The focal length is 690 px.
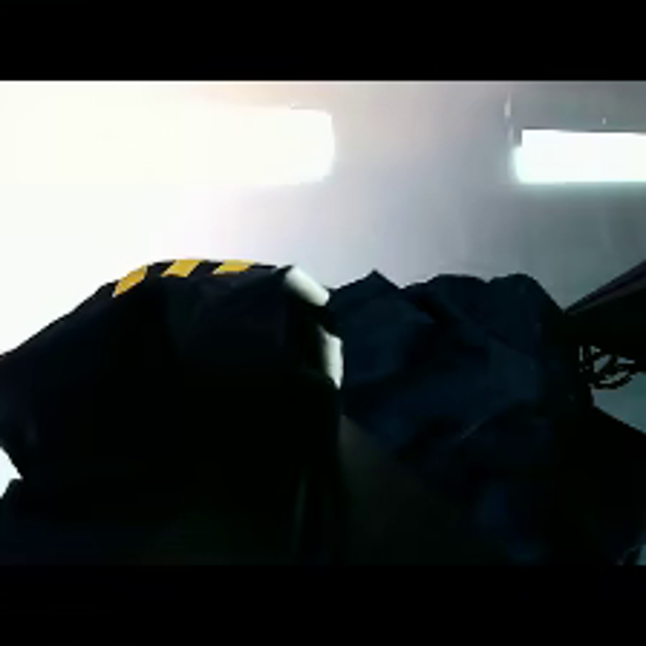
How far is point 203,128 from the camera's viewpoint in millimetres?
343

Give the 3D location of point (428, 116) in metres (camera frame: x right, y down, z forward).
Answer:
(0.074, -0.127, 0.405)

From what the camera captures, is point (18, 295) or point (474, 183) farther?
point (474, 183)

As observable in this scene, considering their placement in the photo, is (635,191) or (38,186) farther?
(635,191)

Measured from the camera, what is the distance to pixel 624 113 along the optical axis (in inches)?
18.77

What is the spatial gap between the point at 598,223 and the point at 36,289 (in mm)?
356

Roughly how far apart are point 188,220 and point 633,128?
331 millimetres

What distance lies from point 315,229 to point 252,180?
42 mm

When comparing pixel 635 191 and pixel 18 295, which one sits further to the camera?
pixel 635 191

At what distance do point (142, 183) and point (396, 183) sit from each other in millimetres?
144

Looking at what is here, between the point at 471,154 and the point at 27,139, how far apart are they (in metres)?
0.250

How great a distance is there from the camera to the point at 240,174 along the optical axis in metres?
0.350

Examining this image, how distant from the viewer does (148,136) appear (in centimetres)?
33.1

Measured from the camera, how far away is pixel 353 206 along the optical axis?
0.379m

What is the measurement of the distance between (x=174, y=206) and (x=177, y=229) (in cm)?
1.1

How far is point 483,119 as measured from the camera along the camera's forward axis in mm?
423

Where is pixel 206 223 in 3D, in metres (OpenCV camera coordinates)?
(-0.047, -0.055, 0.341)

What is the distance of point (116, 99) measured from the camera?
327mm

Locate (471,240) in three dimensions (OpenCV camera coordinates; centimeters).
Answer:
(10.2, -5.6, 41.4)

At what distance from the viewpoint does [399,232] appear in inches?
15.41

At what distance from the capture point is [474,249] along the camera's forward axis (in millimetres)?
415
